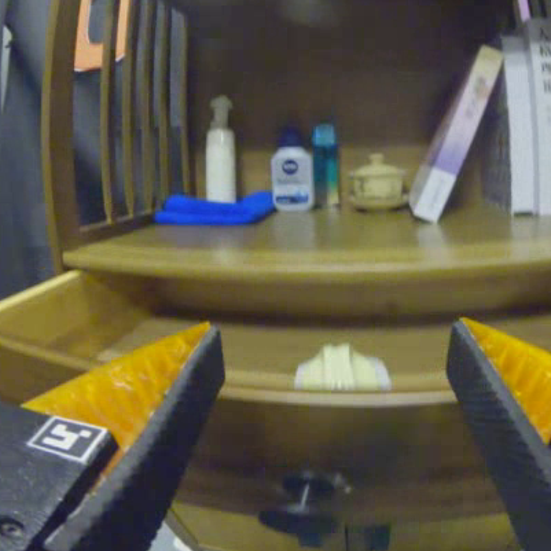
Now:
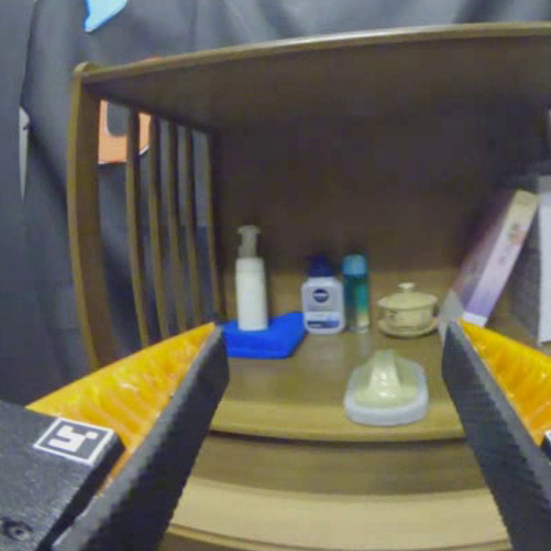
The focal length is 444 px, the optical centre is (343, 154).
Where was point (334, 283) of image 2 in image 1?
[304, 154]
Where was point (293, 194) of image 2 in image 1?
[265, 71]
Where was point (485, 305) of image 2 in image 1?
[454, 160]
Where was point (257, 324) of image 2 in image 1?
[225, 198]
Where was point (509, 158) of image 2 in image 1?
[477, 40]
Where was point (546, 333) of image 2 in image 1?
[518, 201]
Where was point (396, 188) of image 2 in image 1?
[366, 65]
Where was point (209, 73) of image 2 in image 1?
out of view
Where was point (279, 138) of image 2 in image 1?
[254, 18]
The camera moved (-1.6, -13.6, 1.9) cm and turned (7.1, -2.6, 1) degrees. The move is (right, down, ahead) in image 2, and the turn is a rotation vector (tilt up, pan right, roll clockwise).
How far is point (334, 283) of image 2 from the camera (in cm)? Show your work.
Match in image 1: (304, 154)
Lens distortion: too large to triangulate
Depth by eye ≈ 62.4 cm
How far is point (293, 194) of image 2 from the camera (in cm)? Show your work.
Match in image 1: (265, 71)
Lens distortion: too large to triangulate
Depth by eye ≈ 69.0 cm
